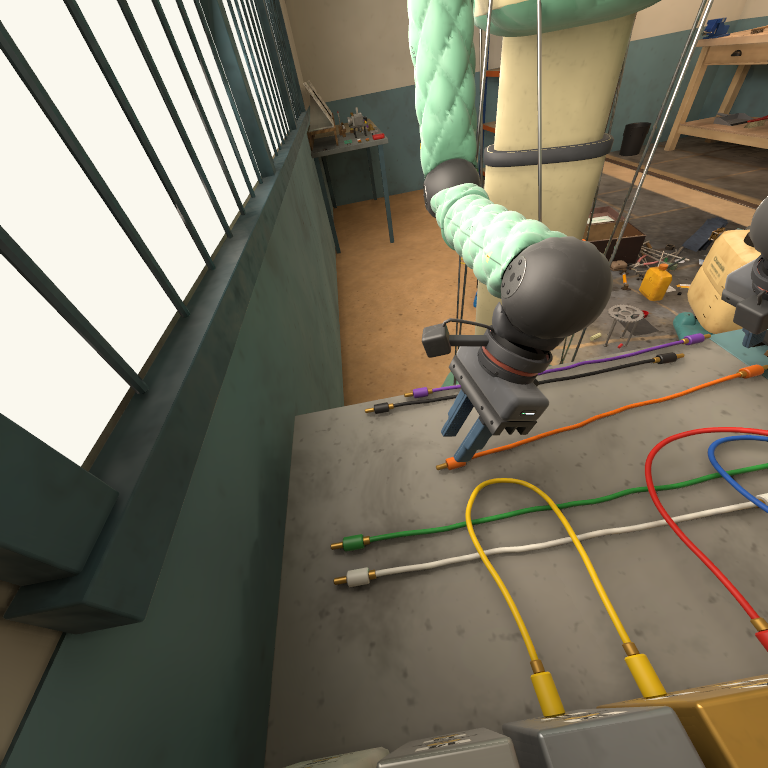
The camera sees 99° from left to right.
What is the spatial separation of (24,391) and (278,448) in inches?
17.02

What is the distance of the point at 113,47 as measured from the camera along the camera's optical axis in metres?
0.358

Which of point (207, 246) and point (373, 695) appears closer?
point (373, 695)

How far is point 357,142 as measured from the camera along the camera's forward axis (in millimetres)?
2466

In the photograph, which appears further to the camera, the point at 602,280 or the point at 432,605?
the point at 432,605

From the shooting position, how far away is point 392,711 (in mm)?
293

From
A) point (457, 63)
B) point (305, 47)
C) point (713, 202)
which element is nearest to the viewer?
point (457, 63)

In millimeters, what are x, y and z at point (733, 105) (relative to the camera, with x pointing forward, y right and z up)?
(3466, 3697, 2946)

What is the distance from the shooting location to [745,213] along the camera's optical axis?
240.7cm

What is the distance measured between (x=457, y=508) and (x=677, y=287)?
230.7 centimetres

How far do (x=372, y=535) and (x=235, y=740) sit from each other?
238mm

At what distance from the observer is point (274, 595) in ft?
1.598

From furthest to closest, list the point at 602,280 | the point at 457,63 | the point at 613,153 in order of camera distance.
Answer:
the point at 613,153 → the point at 457,63 → the point at 602,280

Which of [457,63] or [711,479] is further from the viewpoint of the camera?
[457,63]

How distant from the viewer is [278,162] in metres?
1.003

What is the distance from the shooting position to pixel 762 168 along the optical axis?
2948 millimetres

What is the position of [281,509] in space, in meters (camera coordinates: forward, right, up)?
(0.577, -0.180, -0.221)

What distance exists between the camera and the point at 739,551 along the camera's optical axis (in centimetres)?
34.0

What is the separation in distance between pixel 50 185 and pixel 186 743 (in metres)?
0.463

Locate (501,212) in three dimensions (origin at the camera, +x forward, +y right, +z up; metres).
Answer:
(0.419, 0.150, 0.219)

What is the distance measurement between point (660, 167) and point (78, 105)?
15.603 feet

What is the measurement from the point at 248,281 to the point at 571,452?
527 mm

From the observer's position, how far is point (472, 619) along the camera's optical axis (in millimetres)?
332
